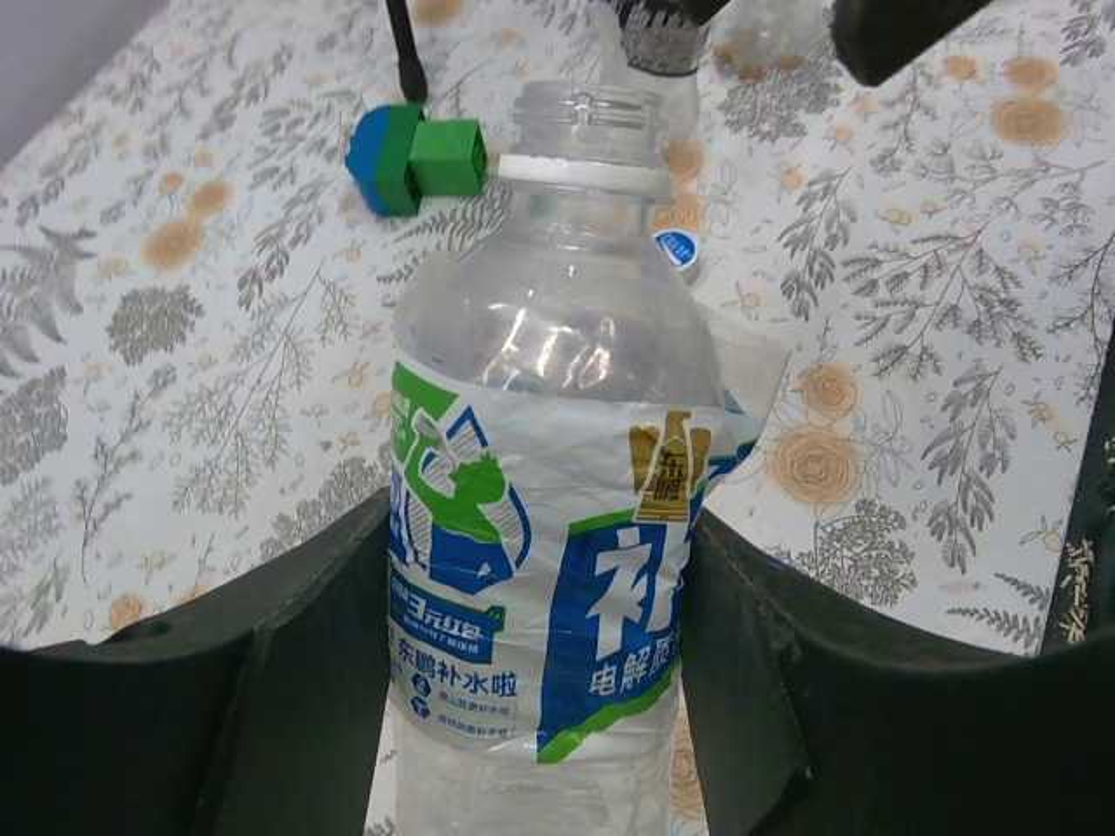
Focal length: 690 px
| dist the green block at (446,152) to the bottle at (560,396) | 35 cm. |
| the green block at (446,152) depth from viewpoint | 40 cm. |
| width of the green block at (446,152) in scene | 5 cm. |
